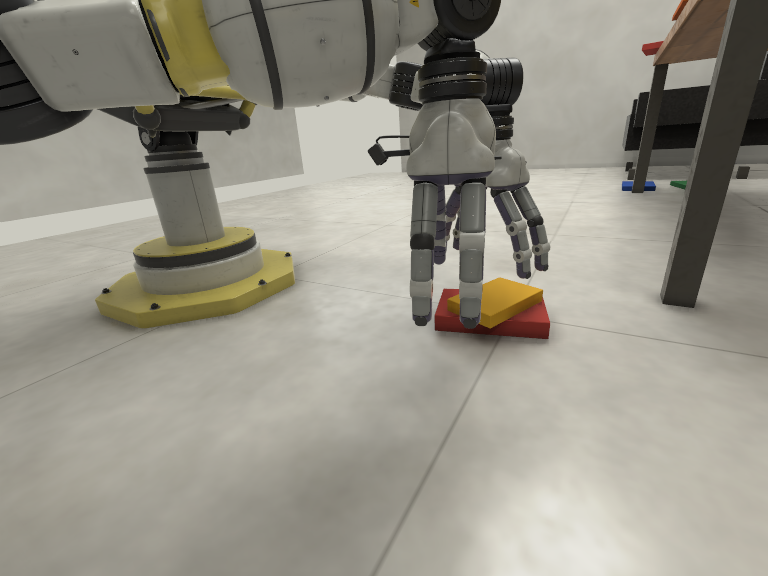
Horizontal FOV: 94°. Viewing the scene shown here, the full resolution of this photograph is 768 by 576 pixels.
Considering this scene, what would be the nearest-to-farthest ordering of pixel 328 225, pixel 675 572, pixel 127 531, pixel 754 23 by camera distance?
pixel 675 572 < pixel 127 531 < pixel 754 23 < pixel 328 225

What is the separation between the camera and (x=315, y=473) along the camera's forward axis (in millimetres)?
487

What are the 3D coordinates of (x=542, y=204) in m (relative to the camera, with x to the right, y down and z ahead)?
(0.937, -0.493, 2.131)

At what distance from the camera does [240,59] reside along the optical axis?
332mm

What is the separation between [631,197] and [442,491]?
2336mm

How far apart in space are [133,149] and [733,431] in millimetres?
4809

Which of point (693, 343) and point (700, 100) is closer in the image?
point (693, 343)

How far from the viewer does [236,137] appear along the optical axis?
188.88 inches

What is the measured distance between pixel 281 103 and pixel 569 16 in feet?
14.30

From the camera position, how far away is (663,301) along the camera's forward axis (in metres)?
0.86

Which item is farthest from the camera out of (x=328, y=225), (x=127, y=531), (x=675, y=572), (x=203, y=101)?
(x=328, y=225)

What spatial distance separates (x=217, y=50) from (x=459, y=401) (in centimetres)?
56.3

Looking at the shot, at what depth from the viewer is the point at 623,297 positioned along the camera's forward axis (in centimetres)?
91.7

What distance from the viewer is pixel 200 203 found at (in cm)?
106.0

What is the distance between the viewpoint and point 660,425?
0.52 m

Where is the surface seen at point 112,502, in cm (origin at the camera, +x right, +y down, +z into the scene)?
(-35.2, 27.8, 46.7)

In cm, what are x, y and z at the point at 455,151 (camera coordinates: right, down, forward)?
(8.2, -15.6, 41.3)

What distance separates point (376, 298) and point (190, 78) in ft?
2.40

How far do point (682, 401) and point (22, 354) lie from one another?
1.35 metres

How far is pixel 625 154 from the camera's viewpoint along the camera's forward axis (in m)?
3.63

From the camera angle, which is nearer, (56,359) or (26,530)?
(26,530)

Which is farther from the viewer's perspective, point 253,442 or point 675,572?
point 253,442

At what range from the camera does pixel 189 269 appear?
1005 mm
